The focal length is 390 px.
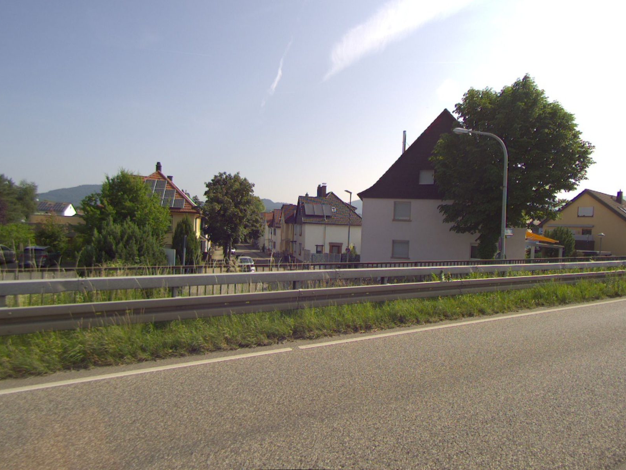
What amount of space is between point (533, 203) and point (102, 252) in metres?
23.2

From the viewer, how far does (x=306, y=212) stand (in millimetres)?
53361

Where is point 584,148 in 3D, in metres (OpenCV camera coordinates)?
(15.73, -4.83, 23.02)

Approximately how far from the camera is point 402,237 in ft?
102

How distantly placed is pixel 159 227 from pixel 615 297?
27632mm

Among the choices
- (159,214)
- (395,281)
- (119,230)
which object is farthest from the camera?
(159,214)

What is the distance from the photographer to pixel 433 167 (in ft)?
99.6

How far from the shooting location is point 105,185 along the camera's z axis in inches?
1113

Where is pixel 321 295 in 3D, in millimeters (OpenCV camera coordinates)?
(132, 978, 6475)

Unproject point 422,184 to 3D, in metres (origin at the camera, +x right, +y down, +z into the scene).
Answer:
(8.51, -3.79, 30.51)

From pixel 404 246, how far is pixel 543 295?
21.4 m

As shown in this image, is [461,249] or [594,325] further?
[461,249]

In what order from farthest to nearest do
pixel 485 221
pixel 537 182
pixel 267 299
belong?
pixel 485 221, pixel 537 182, pixel 267 299

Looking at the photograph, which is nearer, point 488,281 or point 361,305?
point 361,305

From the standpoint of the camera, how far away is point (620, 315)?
826 cm

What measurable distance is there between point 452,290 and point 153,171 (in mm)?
36548

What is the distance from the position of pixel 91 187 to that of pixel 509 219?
96.3ft

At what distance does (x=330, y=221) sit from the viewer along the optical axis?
53.6 metres

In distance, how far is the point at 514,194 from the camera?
23527mm

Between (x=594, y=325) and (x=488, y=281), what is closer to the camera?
(x=594, y=325)

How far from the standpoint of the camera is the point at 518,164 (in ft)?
77.5

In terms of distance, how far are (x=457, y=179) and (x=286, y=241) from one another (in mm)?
43843

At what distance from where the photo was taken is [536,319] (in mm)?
7482
